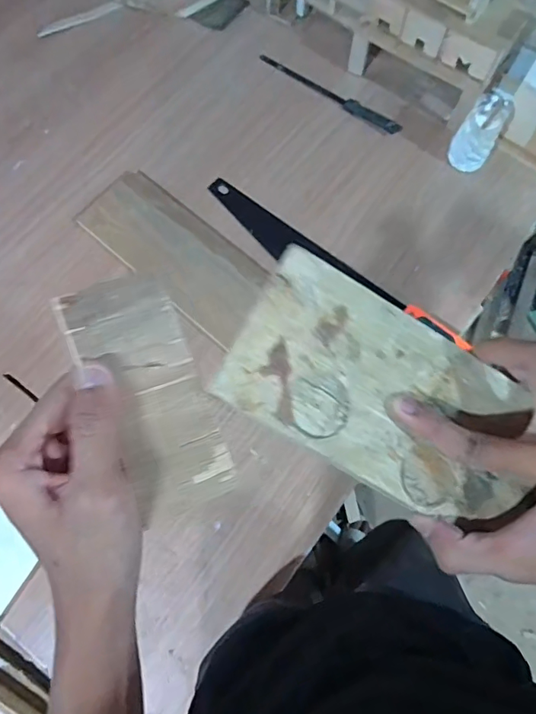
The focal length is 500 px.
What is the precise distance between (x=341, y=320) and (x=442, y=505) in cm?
11.6

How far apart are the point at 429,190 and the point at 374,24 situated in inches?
11.52

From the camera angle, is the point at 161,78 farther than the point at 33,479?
Yes

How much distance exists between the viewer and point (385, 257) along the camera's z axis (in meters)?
0.80

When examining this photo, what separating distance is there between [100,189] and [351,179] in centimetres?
43.1

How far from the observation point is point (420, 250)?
0.81 metres

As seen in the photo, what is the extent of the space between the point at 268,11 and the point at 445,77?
1.235 feet

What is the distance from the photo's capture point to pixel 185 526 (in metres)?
0.69

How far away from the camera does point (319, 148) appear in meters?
0.86

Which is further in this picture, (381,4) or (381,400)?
(381,4)

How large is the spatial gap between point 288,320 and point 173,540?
20.17 inches

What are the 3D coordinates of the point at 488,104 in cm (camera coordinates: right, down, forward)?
(34.5, -39.5, 78.1)

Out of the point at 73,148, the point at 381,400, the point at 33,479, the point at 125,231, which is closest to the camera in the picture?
the point at 33,479

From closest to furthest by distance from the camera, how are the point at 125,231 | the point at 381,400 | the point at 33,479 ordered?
the point at 33,479
the point at 381,400
the point at 125,231

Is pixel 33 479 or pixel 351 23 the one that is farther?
pixel 351 23

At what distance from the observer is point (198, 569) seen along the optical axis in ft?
2.20

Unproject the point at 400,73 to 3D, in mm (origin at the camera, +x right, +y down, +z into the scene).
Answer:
(244, -523, 920)

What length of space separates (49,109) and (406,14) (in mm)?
627

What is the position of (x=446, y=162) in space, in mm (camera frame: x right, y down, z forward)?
(309, -337, 863)

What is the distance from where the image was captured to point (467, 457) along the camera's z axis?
0.26 m

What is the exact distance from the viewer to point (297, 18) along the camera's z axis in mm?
952

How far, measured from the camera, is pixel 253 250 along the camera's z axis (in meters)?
0.81

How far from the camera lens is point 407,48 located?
0.83 m
